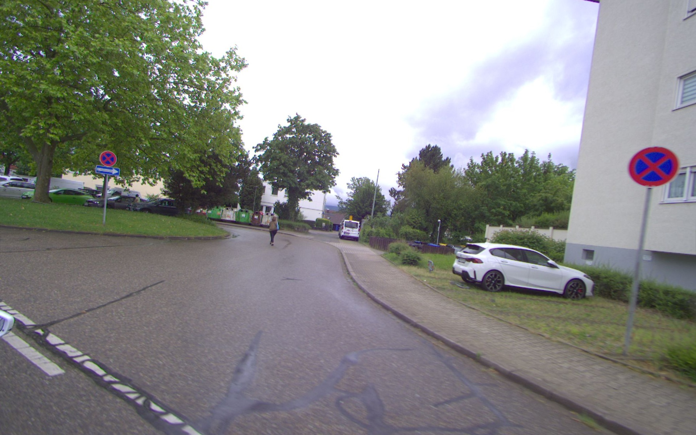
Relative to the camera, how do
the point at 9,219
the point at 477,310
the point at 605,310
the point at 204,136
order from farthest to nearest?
the point at 204,136 > the point at 9,219 > the point at 605,310 > the point at 477,310

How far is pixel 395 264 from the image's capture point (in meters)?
16.3

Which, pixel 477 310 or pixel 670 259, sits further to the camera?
pixel 670 259

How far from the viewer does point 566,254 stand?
52.4 feet

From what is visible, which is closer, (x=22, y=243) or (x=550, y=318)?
(x=550, y=318)

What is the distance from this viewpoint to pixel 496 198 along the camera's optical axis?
41034 millimetres

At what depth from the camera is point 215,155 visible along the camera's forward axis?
24603 mm

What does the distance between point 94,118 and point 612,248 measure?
67.8ft

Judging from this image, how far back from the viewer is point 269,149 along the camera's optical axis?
136ft

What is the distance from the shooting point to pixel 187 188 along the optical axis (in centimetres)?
2358

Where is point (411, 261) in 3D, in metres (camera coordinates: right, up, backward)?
(2.68, -1.43, -15.40)

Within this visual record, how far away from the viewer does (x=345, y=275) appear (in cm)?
1195

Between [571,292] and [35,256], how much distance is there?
1457 cm

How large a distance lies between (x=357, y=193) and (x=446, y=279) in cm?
6132

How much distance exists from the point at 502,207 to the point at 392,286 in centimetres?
3505

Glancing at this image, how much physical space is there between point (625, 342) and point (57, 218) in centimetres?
1828

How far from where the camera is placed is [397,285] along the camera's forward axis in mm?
10487

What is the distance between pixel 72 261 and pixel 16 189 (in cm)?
2436

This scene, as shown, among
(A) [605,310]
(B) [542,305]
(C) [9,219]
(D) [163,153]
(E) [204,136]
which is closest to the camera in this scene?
(B) [542,305]

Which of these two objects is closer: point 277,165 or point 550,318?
point 550,318

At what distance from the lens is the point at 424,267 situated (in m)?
15.4

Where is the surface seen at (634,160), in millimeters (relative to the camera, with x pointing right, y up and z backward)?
(4236, 950, -5310)

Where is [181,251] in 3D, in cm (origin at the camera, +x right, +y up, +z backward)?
(-584, -81, -1245)
